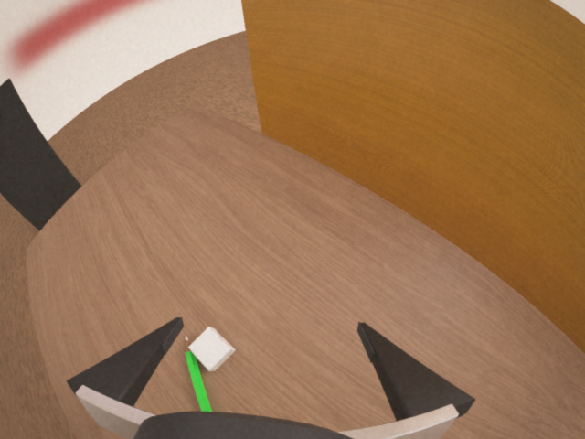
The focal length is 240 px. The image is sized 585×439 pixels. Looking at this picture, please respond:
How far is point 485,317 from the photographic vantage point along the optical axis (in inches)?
7.56

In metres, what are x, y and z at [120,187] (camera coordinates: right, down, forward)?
(-0.308, -0.056, 0.341)

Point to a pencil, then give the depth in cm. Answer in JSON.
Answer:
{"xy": [196, 379], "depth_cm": 17.4}

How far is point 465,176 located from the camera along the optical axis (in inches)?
14.31

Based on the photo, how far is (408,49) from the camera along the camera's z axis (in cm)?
28.4

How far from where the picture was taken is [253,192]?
311 mm

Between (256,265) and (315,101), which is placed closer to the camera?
(256,265)

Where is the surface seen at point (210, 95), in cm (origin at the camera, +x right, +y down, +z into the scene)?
(-76.0, -115.1, 189.1)

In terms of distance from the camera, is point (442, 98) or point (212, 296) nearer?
point (212, 296)

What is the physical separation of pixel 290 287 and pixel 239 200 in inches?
5.31

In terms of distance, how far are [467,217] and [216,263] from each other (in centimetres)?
49.5

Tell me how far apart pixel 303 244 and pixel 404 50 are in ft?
1.163

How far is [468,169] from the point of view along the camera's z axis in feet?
1.148

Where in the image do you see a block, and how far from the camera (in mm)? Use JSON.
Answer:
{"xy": [211, 348], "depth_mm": 185}

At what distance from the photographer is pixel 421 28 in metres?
0.240

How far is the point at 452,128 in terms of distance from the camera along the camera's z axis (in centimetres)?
32.6

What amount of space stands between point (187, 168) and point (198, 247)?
0.153m

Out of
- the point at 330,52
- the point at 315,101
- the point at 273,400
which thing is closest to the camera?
the point at 273,400

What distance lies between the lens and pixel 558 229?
23.8cm
